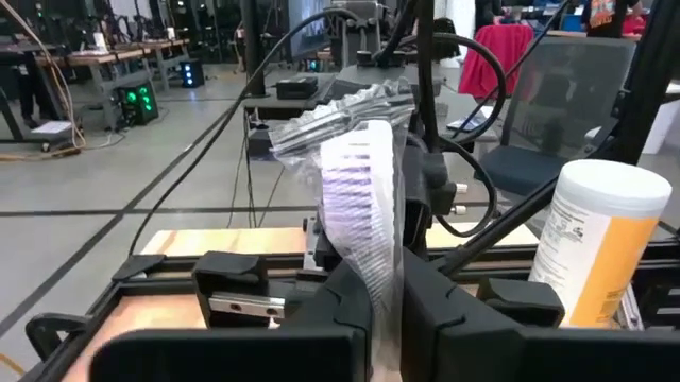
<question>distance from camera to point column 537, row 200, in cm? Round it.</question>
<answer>I'd estimate 48 centimetres.</answer>
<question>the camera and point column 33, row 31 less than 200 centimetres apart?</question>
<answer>no</answer>
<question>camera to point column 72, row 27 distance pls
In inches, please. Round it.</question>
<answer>151 inches from the camera.</answer>
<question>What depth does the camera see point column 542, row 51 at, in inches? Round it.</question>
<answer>Somewhere near 71 inches.</answer>
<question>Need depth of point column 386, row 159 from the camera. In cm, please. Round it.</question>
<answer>I'd estimate 8 centimetres.</answer>
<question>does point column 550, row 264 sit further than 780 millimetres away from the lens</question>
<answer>no</answer>
